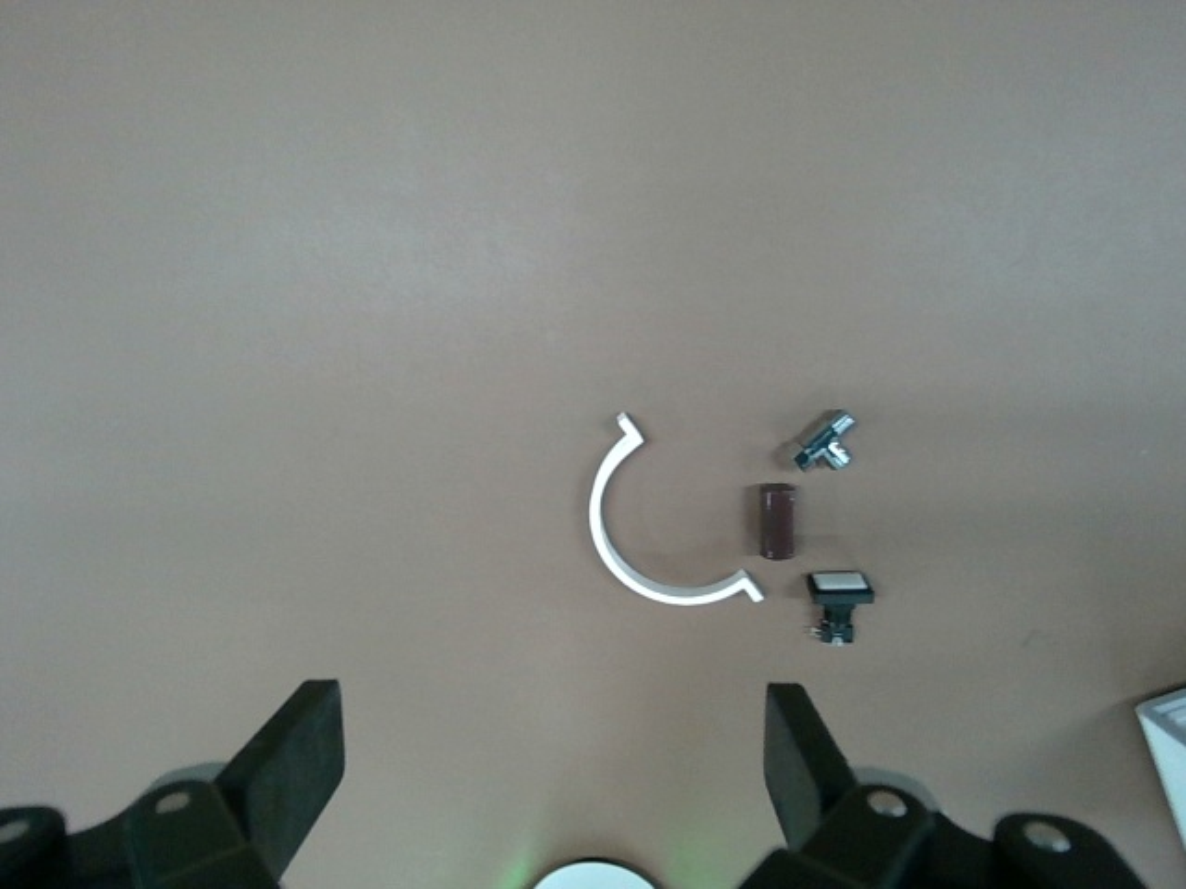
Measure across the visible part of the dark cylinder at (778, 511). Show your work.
True size ≈ 6.5 cm
Opposite edges: (778, 484), (778, 560)
Apparent size = 560 − 484 = 76 px
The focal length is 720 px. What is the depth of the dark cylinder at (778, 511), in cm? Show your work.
Depth = focal length × true size ÷ apparent size = 720 × 6.5 ÷ 76 = 61.6 cm
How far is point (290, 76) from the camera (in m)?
0.585
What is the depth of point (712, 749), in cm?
67.6
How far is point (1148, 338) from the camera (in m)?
0.579
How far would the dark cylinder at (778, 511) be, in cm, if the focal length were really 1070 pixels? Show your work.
Depth = focal length × true size ÷ apparent size = 1070 × 6.5 ÷ 76 = 91.5 cm
